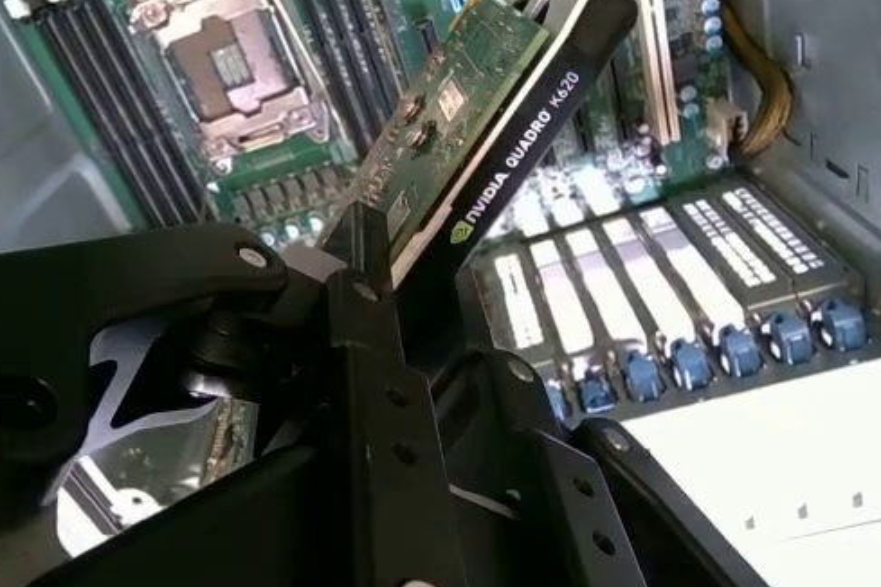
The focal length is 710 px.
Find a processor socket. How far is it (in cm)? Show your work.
Location: (222, 27)
Opposite edges: (177, 83), (298, 32)
Apparent span = √((298 - 177)² + (83 - 32)²) = 131 px
Physical span ≈ 6.6 cm
Depth = focal length × physical span / apparent span = 710 × 6.6 / 131 = 35.8 cm
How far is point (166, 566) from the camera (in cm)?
6.4
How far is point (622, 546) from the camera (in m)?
0.08
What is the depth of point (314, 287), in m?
0.12
